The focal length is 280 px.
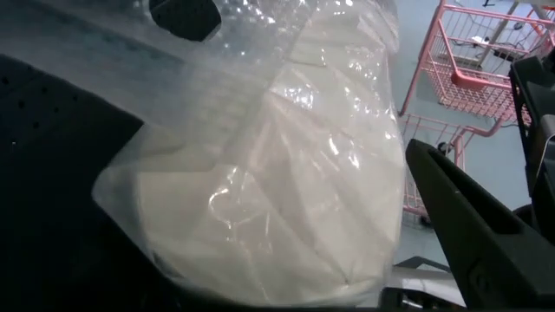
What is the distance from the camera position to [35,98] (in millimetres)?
257

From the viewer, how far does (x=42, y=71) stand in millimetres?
262

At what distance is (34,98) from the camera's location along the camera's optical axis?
0.843ft

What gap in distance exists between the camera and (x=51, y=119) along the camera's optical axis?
0.875 ft

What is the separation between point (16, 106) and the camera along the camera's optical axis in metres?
0.246

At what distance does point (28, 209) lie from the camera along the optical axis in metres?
0.221

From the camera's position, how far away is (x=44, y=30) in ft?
0.860

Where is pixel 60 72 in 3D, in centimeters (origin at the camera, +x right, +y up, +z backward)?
(-20.5, 8.8, -27.3)

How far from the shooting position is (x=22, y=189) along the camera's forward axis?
226mm

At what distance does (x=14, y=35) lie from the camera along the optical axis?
0.244 metres
